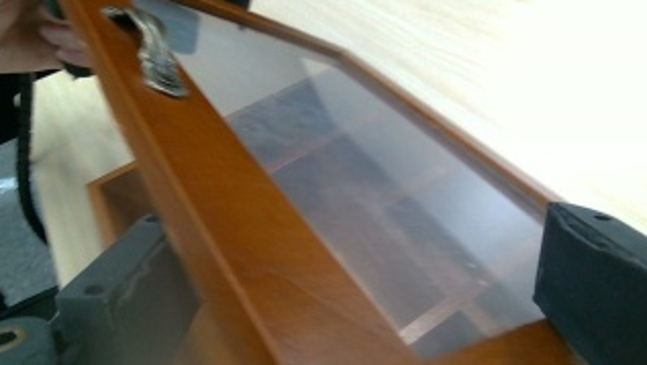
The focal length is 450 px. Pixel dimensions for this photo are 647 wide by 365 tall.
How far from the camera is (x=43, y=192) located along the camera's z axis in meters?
0.368

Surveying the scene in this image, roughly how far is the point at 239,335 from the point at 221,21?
238 mm

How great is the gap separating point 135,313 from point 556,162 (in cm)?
30.3

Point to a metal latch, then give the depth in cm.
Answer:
(152, 51), 13.0 cm

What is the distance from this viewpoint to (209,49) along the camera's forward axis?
0.230m

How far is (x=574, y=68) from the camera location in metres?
0.373

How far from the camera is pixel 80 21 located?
0.462ft

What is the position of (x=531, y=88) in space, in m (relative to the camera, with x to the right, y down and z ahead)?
(0.170, -0.076, 0.362)

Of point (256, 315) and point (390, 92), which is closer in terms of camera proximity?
point (256, 315)

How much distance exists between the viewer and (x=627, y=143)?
0.305 m

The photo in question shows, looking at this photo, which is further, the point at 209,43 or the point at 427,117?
the point at 427,117

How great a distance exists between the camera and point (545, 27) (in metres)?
0.422

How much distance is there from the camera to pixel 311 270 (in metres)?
0.078

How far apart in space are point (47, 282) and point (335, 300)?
1.384 meters

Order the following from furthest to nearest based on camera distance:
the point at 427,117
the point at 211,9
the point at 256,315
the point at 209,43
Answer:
the point at 427,117
the point at 211,9
the point at 209,43
the point at 256,315

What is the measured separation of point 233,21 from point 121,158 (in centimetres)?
17.8

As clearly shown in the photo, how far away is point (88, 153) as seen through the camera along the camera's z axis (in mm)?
395

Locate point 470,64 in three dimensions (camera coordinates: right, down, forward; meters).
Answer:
(0.132, -0.106, 0.399)
